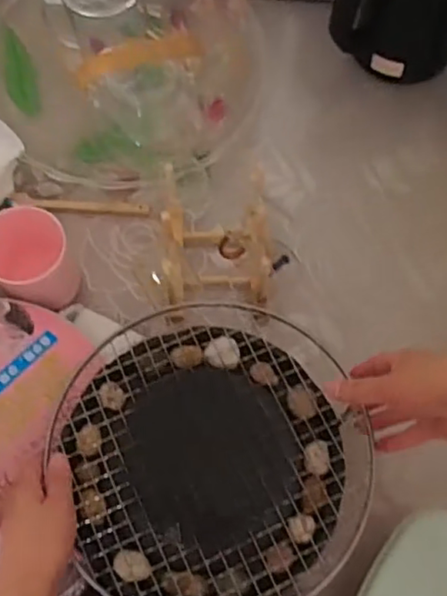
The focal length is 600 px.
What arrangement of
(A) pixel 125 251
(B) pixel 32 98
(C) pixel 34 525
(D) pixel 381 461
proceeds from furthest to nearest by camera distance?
(B) pixel 32 98, (A) pixel 125 251, (D) pixel 381 461, (C) pixel 34 525

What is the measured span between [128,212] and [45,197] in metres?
0.10

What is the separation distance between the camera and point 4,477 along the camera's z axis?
518 millimetres

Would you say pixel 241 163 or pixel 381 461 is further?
pixel 241 163

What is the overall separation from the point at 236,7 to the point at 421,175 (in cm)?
29.2

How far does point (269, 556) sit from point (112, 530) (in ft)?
0.43

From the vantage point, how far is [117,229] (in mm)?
702

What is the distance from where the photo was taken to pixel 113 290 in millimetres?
665

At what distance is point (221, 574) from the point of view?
0.46 metres

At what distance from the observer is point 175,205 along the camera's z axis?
2.250 feet

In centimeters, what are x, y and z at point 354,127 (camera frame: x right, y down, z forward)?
(16.2, -20.8, 77.0)

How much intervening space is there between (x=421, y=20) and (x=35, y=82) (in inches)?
18.53

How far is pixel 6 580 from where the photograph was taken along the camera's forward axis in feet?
1.30

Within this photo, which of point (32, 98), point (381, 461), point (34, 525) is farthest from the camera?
point (32, 98)

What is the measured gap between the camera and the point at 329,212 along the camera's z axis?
2.347 ft

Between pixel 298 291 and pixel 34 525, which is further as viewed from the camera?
pixel 298 291

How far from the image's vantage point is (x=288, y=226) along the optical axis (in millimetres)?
701

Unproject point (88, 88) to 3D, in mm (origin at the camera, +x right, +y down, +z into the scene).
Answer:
(-138, -212, 646)

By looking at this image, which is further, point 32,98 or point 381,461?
point 32,98

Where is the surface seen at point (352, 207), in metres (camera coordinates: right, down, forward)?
(0.151, -0.104, 0.720)

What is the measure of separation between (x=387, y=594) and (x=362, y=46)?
62.8 centimetres

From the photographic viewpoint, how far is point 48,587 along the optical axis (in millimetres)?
395

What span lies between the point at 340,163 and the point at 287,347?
247 millimetres
